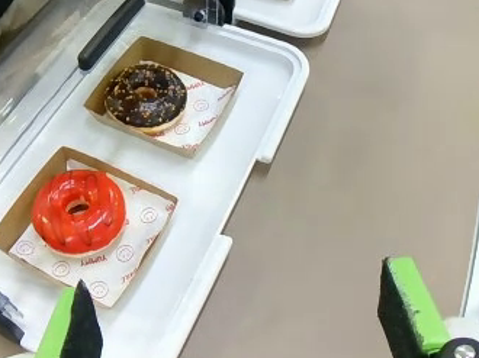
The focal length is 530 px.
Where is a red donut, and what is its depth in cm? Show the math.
Location: (79, 209)
Opposite edges: (32, 213), (124, 213)
Span in pixels = 124 − 32 = 92 px
Physical span ≈ 8.9 cm
Depth = focal length × physical span ÷ span in pixels = 530 × 8.9 ÷ 92 = 51.3 cm
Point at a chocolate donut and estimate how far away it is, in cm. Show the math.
Location: (147, 96)
Opposite edges: (111, 81), (182, 111)
Span in pixels = √((182 − 111)² + (111 − 81)²) = 77 px
Physical span ≈ 9.1 cm
Depth = focal length × physical span ÷ span in pixels = 530 × 9.1 ÷ 77 = 62.6 cm
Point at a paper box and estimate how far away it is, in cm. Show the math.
Location: (211, 81)
Opposite edges: (109, 72), (224, 118)
Span in pixels = √((224 − 109)² + (118 − 72)²) = 124 px
Physical span ≈ 14.5 cm
Depth = focal length × physical span ÷ span in pixels = 530 × 14.5 ÷ 124 = 62.0 cm
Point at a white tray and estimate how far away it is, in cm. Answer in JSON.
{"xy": [147, 331], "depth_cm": 45.0}
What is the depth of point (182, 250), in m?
0.498
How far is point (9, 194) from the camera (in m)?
0.525
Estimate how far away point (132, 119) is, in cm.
57.4
